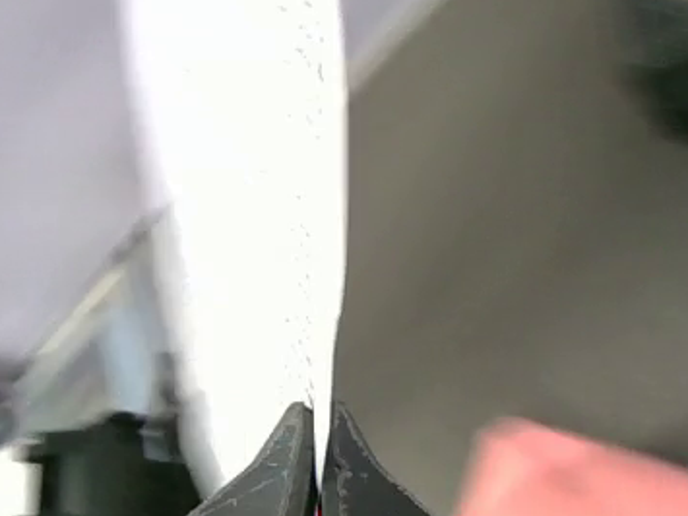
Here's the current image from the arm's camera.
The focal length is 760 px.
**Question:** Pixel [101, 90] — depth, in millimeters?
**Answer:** 645 mm.

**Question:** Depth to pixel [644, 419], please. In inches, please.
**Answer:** It's roughly 14.9 in from the lens.

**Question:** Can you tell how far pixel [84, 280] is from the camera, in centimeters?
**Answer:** I'd say 78.9 cm.

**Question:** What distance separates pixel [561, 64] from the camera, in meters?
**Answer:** 0.484 m.

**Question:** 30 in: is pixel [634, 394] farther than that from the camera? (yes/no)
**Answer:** No.

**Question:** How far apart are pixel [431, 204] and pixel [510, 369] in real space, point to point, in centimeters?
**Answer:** That's roughly 13.4 cm.

